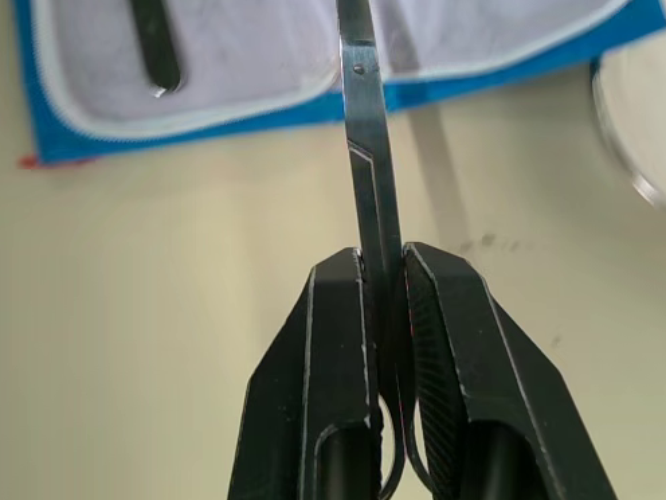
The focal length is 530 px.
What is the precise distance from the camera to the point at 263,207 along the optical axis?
157 millimetres

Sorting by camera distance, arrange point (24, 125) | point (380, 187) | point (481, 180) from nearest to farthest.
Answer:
point (380, 187) < point (24, 125) < point (481, 180)

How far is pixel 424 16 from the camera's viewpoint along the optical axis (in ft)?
0.514

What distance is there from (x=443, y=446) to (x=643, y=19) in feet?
0.468

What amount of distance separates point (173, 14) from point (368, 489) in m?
0.140

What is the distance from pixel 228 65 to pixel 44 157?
58 mm

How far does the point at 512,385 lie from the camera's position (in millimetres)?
63

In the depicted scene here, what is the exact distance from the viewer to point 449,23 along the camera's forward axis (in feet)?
0.514

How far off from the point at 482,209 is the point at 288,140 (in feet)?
0.218

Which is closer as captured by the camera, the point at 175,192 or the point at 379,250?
the point at 379,250

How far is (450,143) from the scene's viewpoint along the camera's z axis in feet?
0.550

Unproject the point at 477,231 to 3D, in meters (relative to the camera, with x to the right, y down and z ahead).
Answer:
(0.046, -0.006, 0.170)

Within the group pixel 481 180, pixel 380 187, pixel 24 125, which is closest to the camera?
pixel 380 187

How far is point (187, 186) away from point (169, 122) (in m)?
0.018

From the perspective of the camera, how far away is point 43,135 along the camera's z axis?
5.72 inches

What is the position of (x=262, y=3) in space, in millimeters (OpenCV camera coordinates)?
(-21, -74, 155)

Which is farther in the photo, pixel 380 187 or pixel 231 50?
pixel 231 50

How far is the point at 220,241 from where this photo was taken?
0.155 m

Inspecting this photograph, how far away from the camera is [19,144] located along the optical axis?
146mm

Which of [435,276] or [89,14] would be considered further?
[89,14]

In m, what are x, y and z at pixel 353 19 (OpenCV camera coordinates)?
(0.005, -0.053, 0.120)

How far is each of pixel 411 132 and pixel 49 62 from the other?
0.107 meters

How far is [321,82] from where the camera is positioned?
0.156m
